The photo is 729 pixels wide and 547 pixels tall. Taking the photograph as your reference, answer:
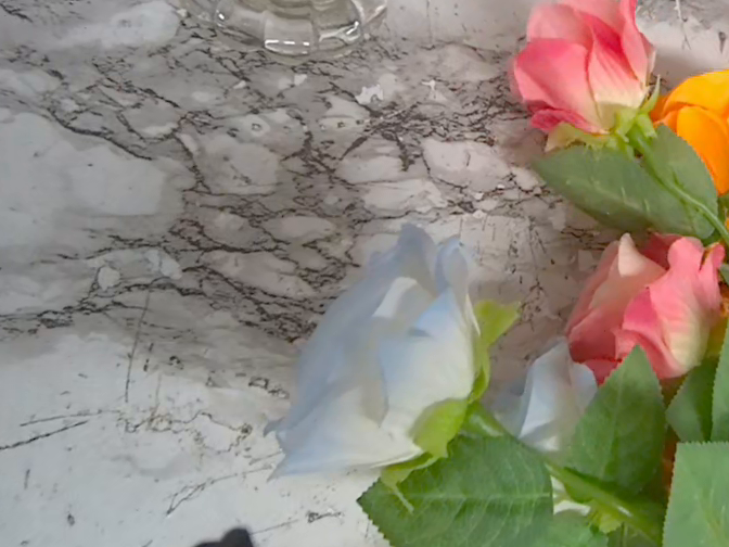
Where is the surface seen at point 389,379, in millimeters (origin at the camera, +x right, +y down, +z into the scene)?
(9, 26, 206)

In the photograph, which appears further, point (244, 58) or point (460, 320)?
point (244, 58)

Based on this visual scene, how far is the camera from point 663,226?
0.276m

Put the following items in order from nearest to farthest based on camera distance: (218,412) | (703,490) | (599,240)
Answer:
1. (703,490)
2. (218,412)
3. (599,240)

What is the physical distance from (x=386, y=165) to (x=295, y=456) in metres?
0.140

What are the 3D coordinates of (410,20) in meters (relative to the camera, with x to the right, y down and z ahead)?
(0.021, -0.111, 0.342)

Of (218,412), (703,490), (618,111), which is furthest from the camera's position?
(218,412)

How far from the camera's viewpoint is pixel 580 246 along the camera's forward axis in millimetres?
323

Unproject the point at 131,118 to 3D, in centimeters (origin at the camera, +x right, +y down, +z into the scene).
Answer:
(-8.4, -5.8, 31.6)

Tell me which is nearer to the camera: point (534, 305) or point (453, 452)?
point (453, 452)

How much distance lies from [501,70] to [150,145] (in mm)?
150

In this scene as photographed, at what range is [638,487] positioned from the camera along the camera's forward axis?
0.234 meters

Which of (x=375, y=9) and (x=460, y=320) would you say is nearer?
(x=460, y=320)

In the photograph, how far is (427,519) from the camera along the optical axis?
0.230 meters

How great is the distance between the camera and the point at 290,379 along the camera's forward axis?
30.1 cm

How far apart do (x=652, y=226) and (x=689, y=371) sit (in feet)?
0.196

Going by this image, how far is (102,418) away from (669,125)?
0.759 feet

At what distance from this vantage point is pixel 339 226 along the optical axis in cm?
31.6

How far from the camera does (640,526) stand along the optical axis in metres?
0.230

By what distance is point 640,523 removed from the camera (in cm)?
22.9

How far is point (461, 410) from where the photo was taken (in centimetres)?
22.0

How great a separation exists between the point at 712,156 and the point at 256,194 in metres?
0.190

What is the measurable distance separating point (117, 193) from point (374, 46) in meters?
0.115
